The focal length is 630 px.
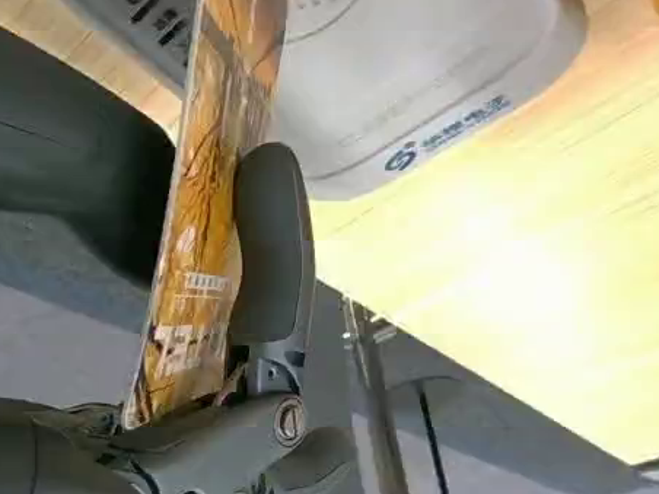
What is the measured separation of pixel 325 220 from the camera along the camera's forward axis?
9.49 inches

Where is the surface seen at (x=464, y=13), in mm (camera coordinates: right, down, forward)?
(30, -54, 157)

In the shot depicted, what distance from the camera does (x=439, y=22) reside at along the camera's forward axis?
0.157 metres

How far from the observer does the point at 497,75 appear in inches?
6.87

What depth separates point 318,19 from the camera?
0.484ft

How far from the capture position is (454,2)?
15.4 centimetres

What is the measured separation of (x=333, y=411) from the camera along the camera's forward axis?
1.187 metres

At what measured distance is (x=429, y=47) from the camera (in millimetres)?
163

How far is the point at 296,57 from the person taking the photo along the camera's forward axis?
0.153 meters

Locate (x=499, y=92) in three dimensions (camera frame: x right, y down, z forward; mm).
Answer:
(44, -41, 180)

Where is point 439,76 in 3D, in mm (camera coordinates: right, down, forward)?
(27, -43, 171)

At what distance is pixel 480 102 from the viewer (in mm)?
182
